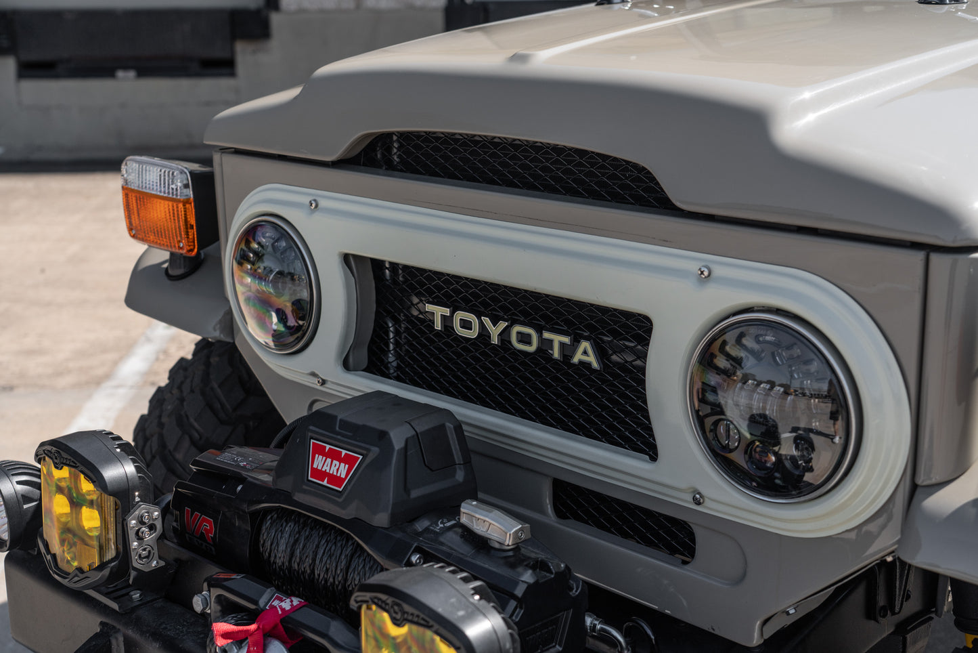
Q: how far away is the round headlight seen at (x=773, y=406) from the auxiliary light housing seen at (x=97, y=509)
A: About 75 cm.
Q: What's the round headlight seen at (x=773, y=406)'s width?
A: About 18 cm.
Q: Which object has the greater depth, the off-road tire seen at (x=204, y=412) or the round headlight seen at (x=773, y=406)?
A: The off-road tire.
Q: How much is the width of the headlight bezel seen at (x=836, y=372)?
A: About 18 cm.
